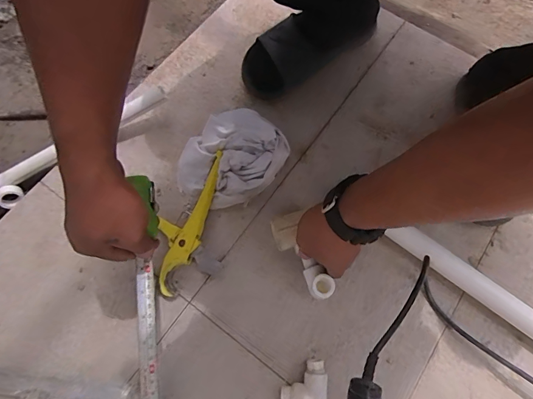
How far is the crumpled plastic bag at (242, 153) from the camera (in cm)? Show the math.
Edge pixels: (255, 111), (189, 196)
Actual size ≈ 16.0 cm
Size in pixels = sqrt((255 - 189)^2 + (196 - 111)^2) = 108 px
Focal length ≈ 370 px
Distance from the camera = focal length * actual size / size in pixels = 370 * 16.0 / 108 = 54.8 cm
